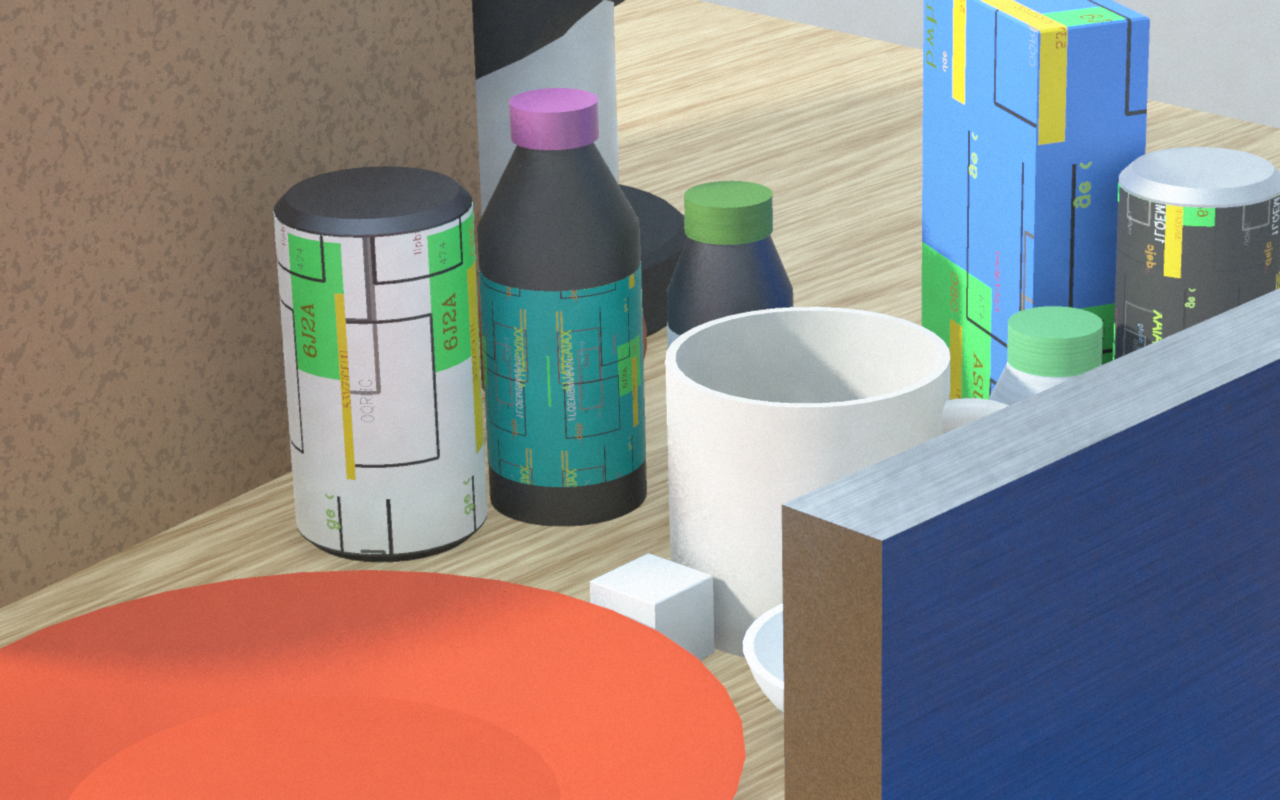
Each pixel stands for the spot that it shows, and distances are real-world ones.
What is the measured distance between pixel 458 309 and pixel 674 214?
0.268m

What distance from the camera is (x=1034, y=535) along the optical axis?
48.6 cm

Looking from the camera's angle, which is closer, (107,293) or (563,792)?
(563,792)

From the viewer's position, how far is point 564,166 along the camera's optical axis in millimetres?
1054

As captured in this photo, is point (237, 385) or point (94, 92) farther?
point (237, 385)

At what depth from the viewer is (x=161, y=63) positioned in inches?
41.20

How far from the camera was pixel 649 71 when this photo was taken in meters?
1.633

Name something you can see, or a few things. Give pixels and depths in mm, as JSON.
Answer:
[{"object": "can", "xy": [382, 362], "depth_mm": 1033}]

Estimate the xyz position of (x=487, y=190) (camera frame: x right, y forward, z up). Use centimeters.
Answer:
(-6.0, 124.2, 8.3)

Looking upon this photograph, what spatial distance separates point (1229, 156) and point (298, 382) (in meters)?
0.315

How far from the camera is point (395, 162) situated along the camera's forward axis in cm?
115.3

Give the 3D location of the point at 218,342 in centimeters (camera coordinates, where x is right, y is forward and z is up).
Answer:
(-14.7, 109.6, 2.0)

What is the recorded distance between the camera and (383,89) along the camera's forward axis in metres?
1.139

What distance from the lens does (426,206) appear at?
3.379 ft

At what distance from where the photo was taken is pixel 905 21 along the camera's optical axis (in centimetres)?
363.6

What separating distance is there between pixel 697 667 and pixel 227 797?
0.143m

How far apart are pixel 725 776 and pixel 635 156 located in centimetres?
66.1

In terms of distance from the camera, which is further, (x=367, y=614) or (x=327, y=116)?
(x=327, y=116)
